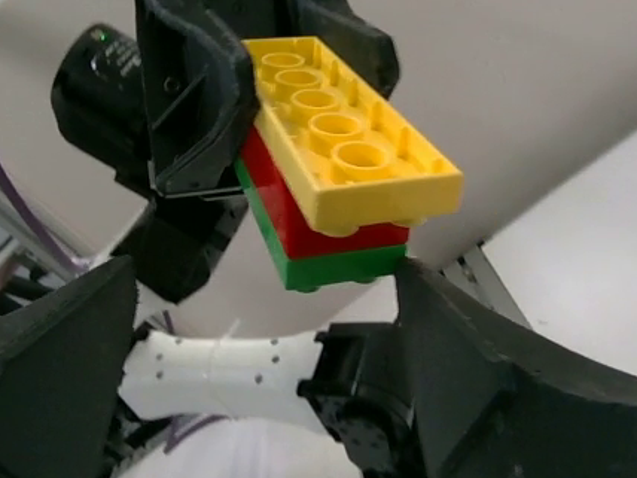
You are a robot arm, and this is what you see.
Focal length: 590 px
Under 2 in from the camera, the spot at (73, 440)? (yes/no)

No.

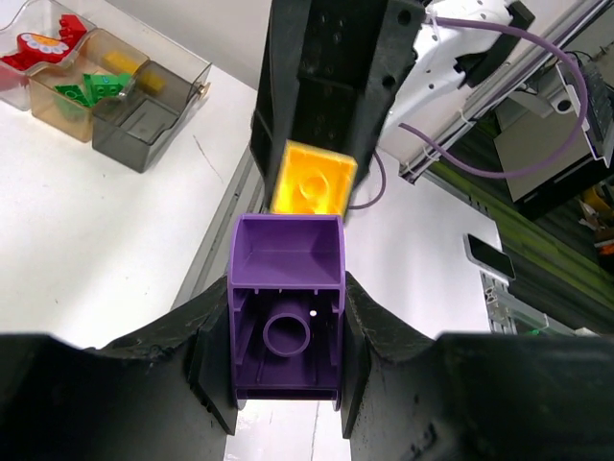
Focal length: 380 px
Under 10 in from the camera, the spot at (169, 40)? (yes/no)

No.

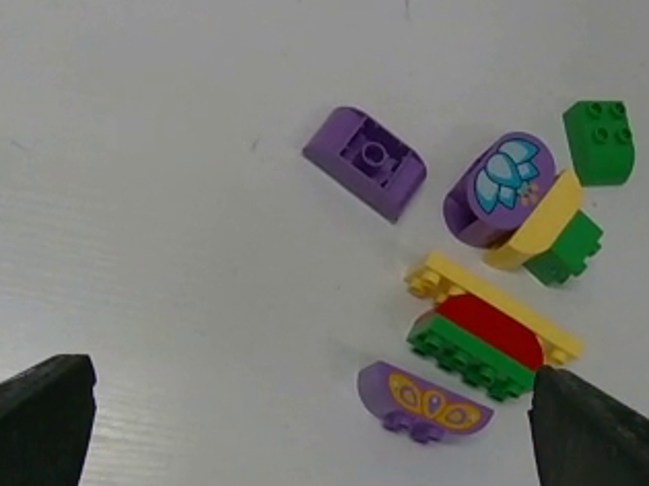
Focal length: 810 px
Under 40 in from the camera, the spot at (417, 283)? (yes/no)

Yes.

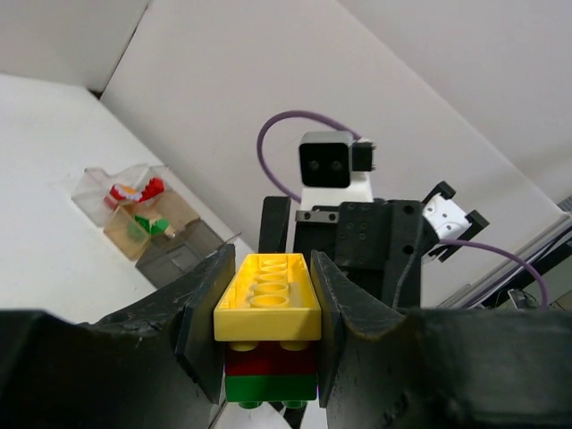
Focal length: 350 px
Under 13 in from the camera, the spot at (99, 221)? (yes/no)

No.

